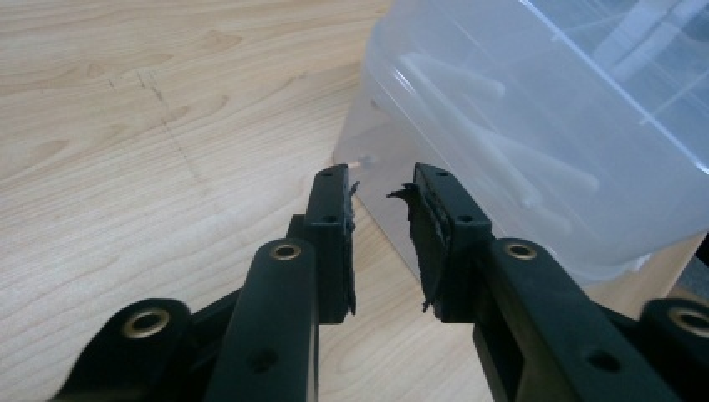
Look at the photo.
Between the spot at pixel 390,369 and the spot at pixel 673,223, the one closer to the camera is the spot at pixel 673,223.
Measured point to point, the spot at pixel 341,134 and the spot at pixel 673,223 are 0.200 m apart.
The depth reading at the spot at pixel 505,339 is 0.072 m.
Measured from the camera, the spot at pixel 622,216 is 0.155 m away.
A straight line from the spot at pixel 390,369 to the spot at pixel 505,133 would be 0.161 m long.
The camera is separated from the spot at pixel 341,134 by 0.277 m.
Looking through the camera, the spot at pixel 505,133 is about 0.177 m away.
